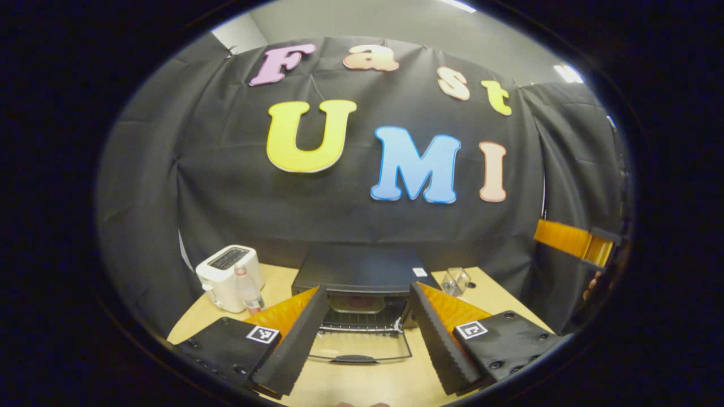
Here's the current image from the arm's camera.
The small plastic bottle @ x=247, y=290 and the black electric oven @ x=362, y=272: distance? Answer: 11.7 inches
depth check: the pale wooden table @ x=498, y=299 beyond the small plastic bottle @ x=247, y=290? Answer: Yes
How much distance lies between pixel x=209, y=182 and the white toaster @ x=227, y=273, point to point? Answer: 19.3 inches
How much farther away does pixel x=281, y=170 sit than the white toaster @ x=227, y=273? Answer: 9.6 inches
How far does the black electric oven @ x=362, y=272 lie from the point of view of this shot? Answer: 16.1 inches
Determine whether pixel x=209, y=182 or pixel x=503, y=243 is closer to the camera. Answer: Pixel x=209, y=182
Tell me the distance between the camera and pixel x=375, y=172. Answer: 24.7 inches
What's the distance from my viewpoint to pixel x=451, y=121? Answer: 24.5 inches
